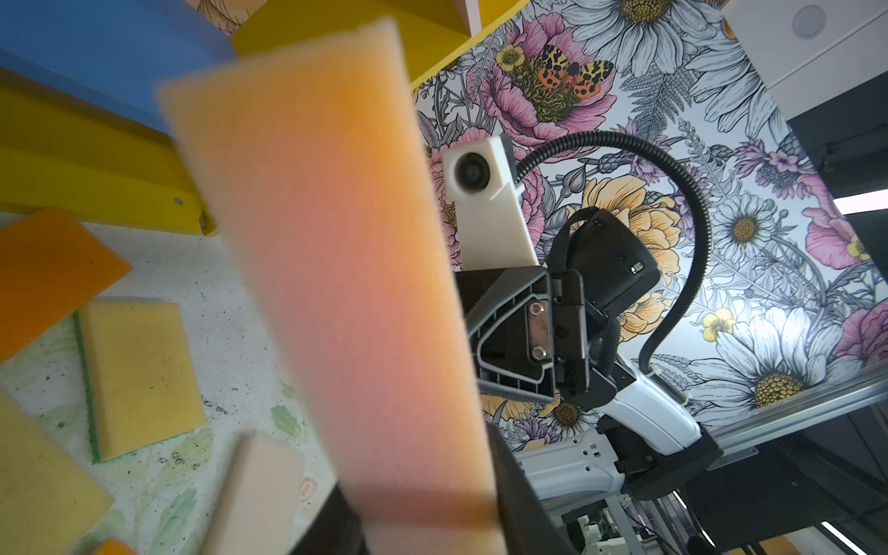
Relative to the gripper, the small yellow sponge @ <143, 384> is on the left.
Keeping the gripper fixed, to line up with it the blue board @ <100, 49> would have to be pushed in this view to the right.
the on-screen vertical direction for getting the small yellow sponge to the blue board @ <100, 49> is up
